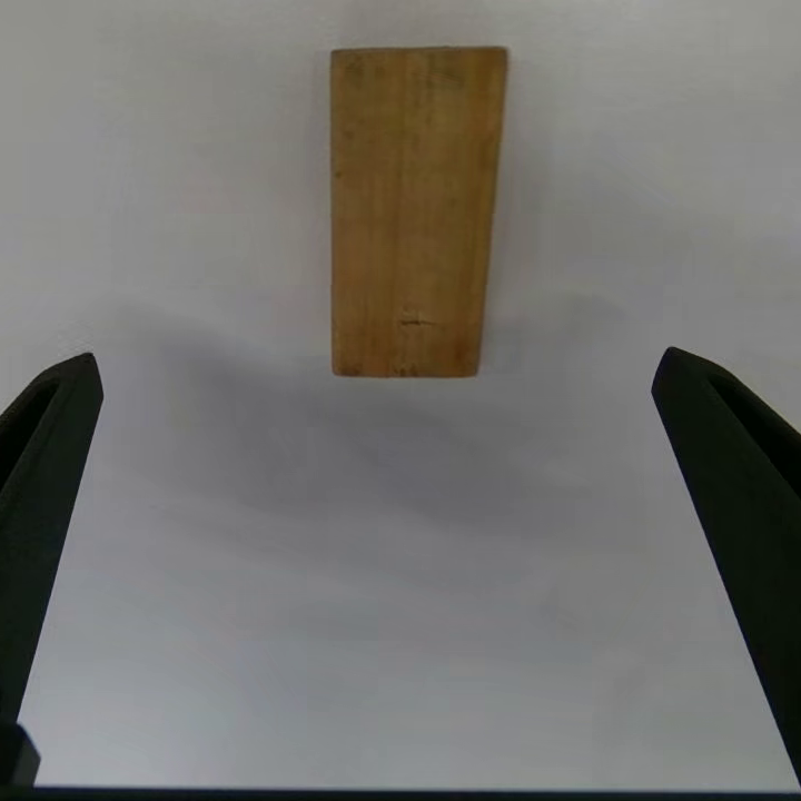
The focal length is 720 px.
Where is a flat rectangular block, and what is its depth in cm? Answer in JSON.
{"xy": [416, 210], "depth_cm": 12.6}
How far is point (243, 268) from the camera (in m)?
0.18
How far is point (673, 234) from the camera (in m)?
0.17
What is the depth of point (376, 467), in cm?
20.6
